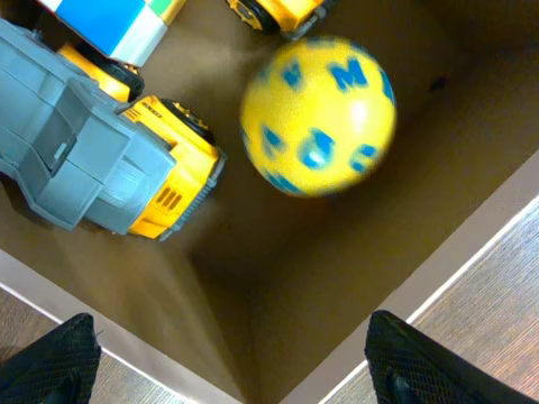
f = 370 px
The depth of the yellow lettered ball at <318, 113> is 13.4 centimeters.
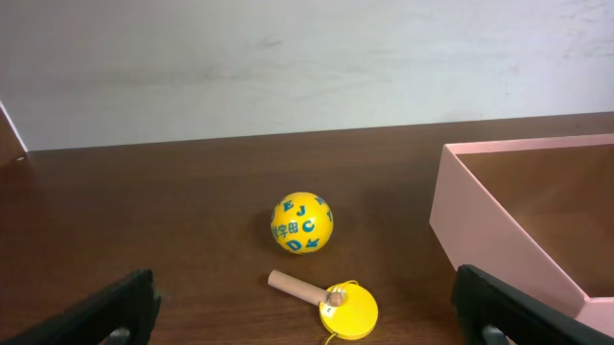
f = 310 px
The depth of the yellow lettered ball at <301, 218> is 32.0 centimeters.
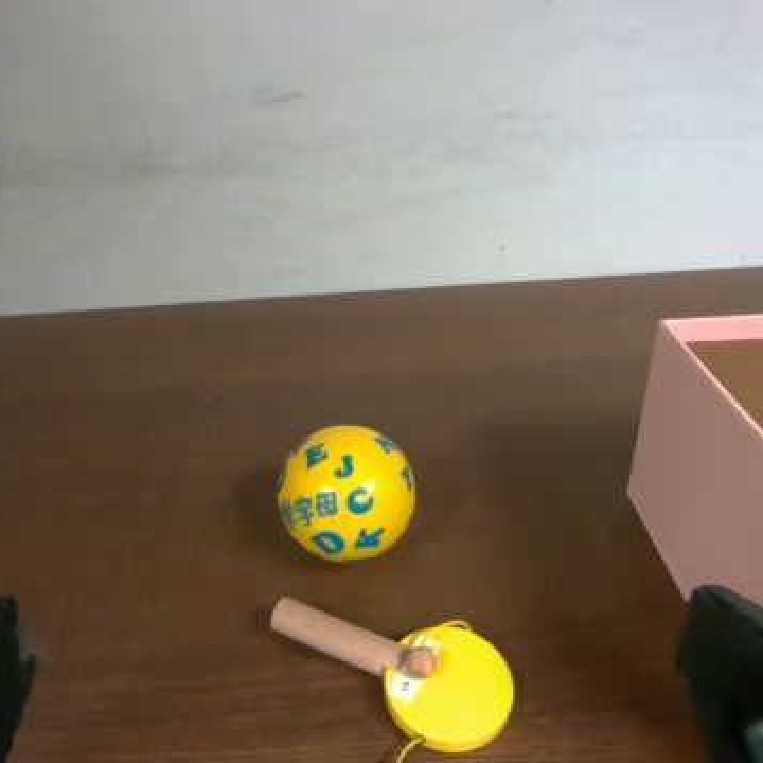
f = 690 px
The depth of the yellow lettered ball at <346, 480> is 32.1 centimeters.
